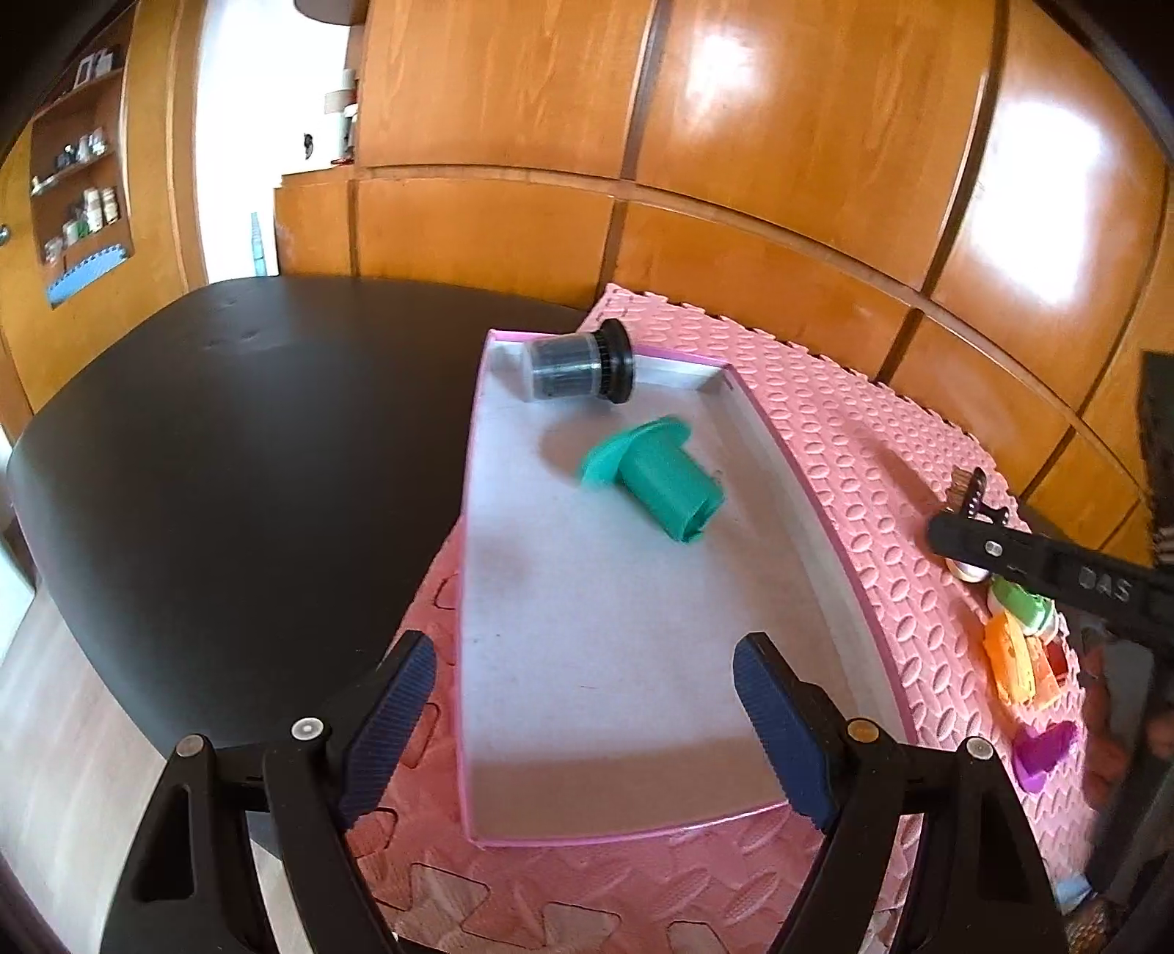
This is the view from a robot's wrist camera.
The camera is 19 centimeters above the table.
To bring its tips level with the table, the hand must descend 7 centimeters.
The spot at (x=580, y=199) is 13 centimeters above the table.
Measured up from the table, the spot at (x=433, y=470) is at 0 centimeters.
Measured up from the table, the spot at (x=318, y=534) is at 0 centimeters.
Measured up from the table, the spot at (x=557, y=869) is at 2 centimeters.
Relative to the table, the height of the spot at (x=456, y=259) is 3 centimeters.
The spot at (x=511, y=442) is 3 centimeters above the table.
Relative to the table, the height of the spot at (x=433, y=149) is 19 centimeters.
